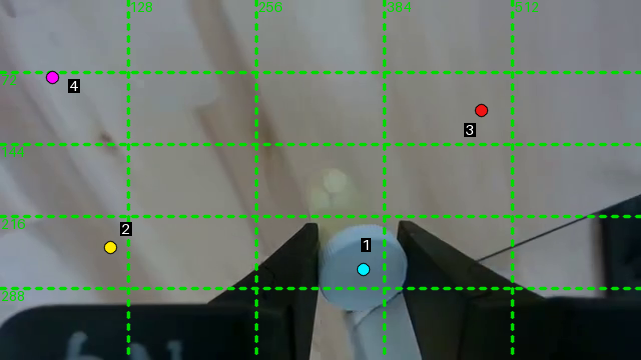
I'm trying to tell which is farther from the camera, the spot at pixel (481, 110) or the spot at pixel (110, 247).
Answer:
The spot at pixel (110, 247)
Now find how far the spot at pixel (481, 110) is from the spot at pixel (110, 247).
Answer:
About 234 mm
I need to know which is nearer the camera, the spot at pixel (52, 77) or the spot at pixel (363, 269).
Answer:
The spot at pixel (363, 269)
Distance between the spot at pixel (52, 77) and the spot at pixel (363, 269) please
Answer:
About 192 mm
